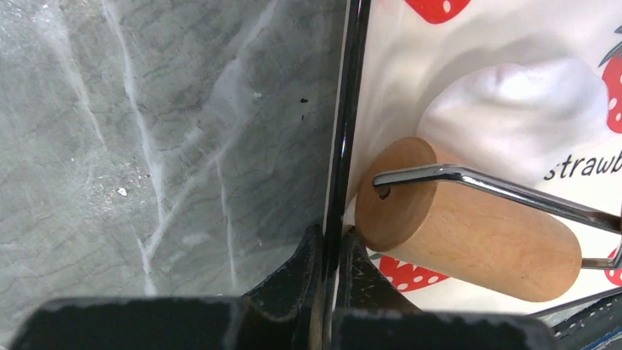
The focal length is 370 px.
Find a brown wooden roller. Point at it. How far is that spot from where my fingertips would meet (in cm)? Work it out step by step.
Where the fingertips would meet: pixel (337, 236), depth ≈ 14.9 cm
Brown wooden roller: pixel (442, 225), depth ≈ 11.9 cm
Forward = object depth − fingertip depth = 11.9 − 14.9 = -3.0 cm
Right of the fingertips ≈ 3.5 cm
Down from the fingertips ≈ -0.7 cm
Straight-line distance = √(forward² + right² + down²) = √((-3.0)² + 3.5² + (-0.7)²) = 4.7 cm
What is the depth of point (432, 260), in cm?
12.8
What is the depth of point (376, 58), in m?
0.120
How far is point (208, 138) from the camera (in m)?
0.117
